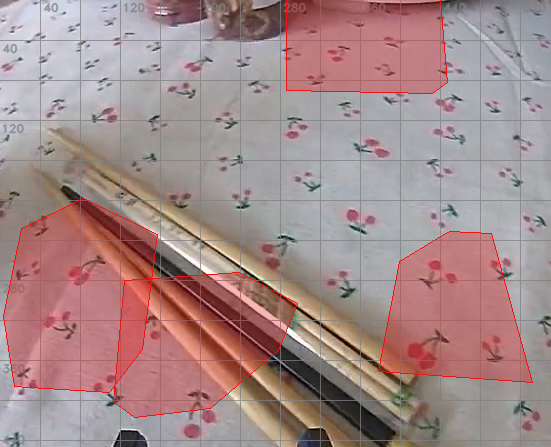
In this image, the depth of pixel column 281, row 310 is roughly 0.19 meters.
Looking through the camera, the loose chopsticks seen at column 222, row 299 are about 0.20 meters away.
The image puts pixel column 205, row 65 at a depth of 0.30 meters.
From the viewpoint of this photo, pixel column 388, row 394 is 0.17 meters away.
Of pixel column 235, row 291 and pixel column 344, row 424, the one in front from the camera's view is pixel column 344, row 424.
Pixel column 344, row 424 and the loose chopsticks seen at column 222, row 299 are 0.07 meters apart.
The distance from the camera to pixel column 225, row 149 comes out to 0.25 meters.
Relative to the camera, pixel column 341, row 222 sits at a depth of 0.22 meters.
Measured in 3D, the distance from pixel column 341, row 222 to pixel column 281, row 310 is 0.05 meters.
